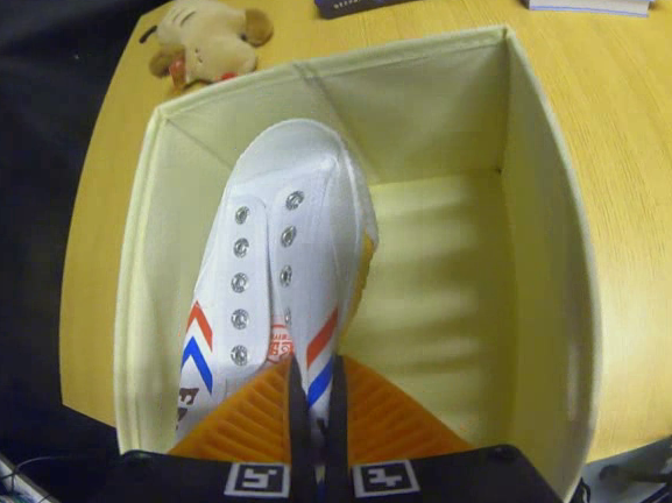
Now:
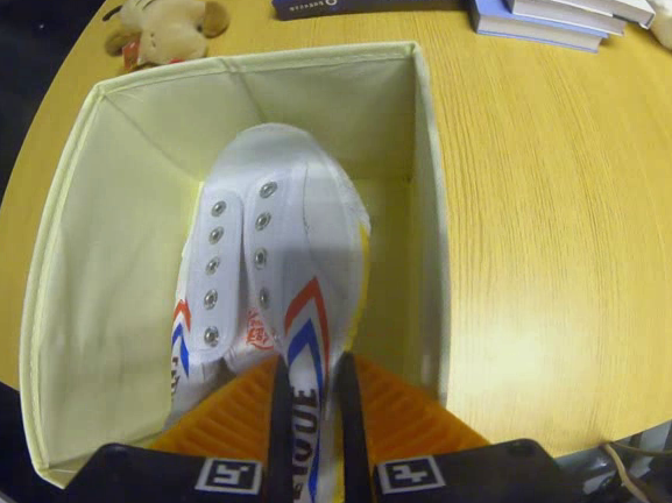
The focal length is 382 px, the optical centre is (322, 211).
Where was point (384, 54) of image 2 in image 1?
[476, 41]
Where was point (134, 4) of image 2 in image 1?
[169, 21]
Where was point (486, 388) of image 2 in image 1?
hidden
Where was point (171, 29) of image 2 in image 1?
[216, 42]
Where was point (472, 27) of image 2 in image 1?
[523, 4]
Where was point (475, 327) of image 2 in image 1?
hidden
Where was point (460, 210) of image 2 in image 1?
hidden
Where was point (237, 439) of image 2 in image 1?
on the gripper
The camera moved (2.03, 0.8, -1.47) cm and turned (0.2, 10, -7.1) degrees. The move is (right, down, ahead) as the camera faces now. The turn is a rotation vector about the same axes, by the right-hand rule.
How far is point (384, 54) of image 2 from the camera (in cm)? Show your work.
Same point in image 1: (476, 41)
Lens distortion: too large to triangulate
Depth ≈ 16.0 cm
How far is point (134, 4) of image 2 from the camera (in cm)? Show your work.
Same point in image 1: (169, 21)
Lens distortion: too large to triangulate
Depth ≈ 43.4 cm
